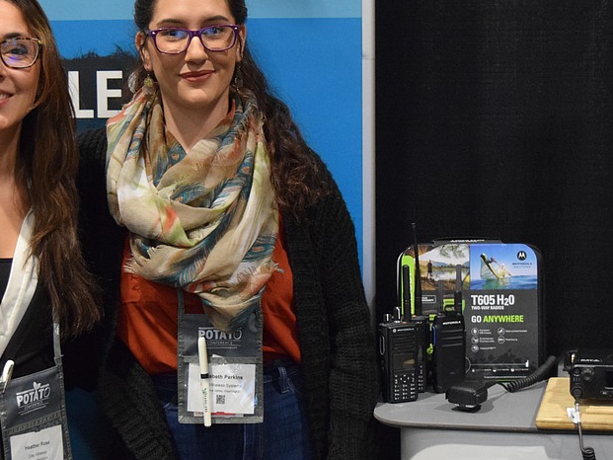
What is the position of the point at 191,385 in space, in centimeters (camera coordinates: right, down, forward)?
(-21, 29, 159)

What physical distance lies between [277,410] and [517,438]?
49 centimetres

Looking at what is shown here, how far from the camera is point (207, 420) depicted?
1.56 meters

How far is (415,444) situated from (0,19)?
44.6 inches

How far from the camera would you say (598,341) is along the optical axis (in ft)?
7.70

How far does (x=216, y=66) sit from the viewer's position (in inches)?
60.7

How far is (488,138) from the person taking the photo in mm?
2295

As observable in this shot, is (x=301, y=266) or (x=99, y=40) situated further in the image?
(x=99, y=40)

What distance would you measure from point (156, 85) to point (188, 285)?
1.31ft

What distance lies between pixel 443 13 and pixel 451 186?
450mm

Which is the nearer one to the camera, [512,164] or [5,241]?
[5,241]

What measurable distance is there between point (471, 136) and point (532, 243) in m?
0.33

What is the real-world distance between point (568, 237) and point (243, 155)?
1.08 m

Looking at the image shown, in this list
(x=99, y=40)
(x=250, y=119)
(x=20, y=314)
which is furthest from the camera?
(x=99, y=40)

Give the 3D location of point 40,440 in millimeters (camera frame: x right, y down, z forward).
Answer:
(-445, 353, 1439)

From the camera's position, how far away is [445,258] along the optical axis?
2.01 metres

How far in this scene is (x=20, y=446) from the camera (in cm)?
140

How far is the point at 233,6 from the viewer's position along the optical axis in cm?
158

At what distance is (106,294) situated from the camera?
161cm

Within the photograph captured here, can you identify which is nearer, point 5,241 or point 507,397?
point 5,241

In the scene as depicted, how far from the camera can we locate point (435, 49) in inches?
89.5

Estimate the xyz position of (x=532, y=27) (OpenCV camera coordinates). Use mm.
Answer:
(583, -525, 2262)

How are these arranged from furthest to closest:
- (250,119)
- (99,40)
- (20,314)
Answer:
(99,40) > (250,119) > (20,314)
